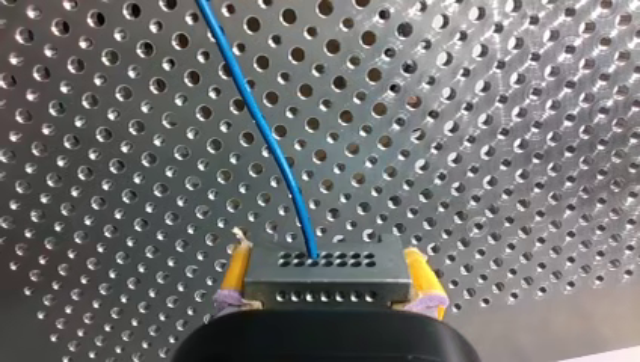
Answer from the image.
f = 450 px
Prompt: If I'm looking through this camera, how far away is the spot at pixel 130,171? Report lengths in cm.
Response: Approximately 27.6 cm.

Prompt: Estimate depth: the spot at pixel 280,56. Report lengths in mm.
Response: 253 mm from the camera.

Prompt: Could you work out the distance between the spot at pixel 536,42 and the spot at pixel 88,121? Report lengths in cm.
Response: approx 25.8 cm

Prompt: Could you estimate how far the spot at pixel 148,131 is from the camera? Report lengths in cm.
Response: Its depth is about 26.7 cm.

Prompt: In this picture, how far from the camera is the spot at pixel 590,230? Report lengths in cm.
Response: The camera is 30.0 cm from the spot at pixel 590,230.

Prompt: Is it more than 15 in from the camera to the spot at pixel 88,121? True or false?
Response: false

